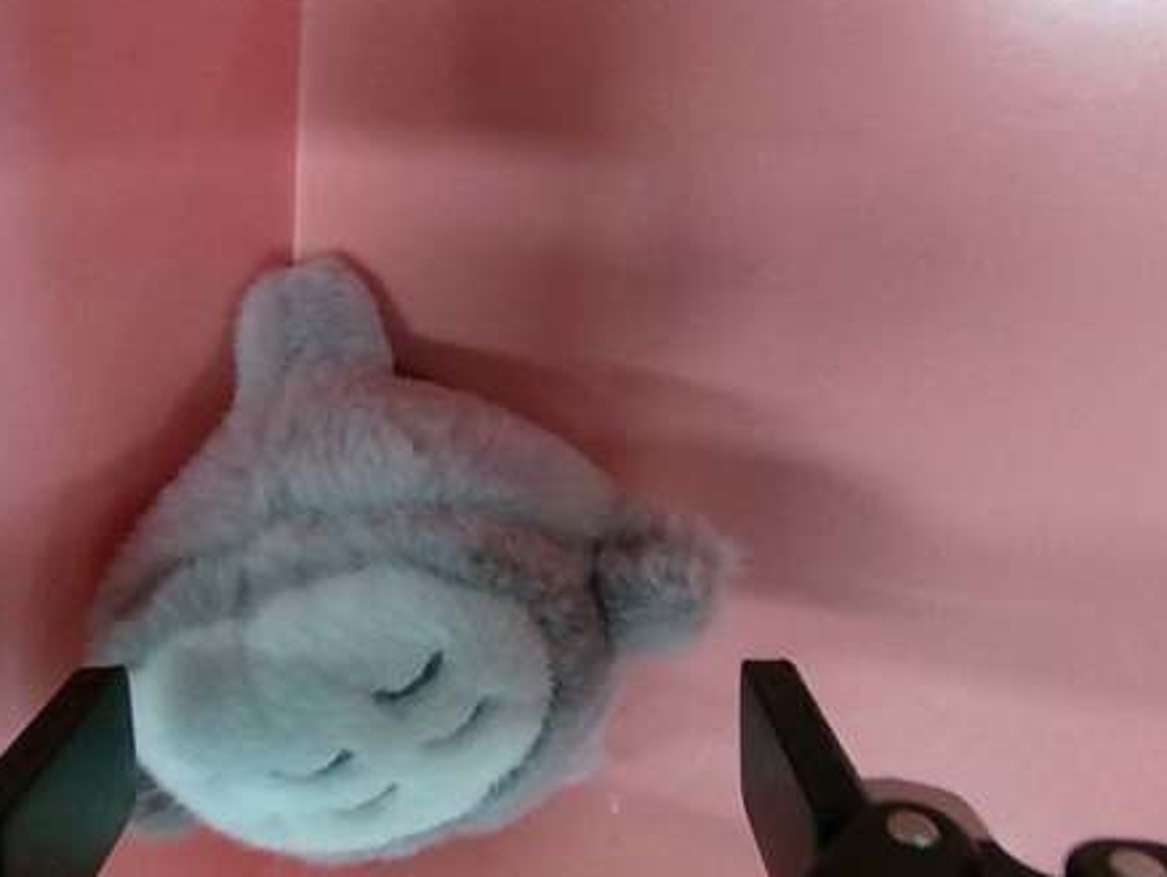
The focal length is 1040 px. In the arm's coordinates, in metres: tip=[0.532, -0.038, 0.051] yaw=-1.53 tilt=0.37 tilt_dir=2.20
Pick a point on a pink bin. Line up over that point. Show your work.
Pink bin: at (845, 273)
Spot straight below the gripper: (436, 680)
Gap right in the picture: about 0.057 m
Gap up in the picture: about 0.057 m
Picture right, in the arm's axes = (cos(yaw), sin(yaw)) = (cos(-1.53), sin(-1.53)) = (0.041, -0.999)
Picture up, in the arm's axes = (-sin(yaw), cos(yaw)) = (0.999, 0.041)
Move = gap right * picture right + gap up * picture up = 0.057 * (0.041, -0.999) + 0.057 * (0.999, 0.041) = (0.059, -0.055) m
Goal = tip + move = (0.532, -0.038) + (0.059, -0.055) = (0.591, -0.093) m
Distance to move = sqrt(0.059^2 + (-0.055)^2) = 0.081 m
Lined up before the move (within 0.02 m)? 0.081 >= 0.02, so no
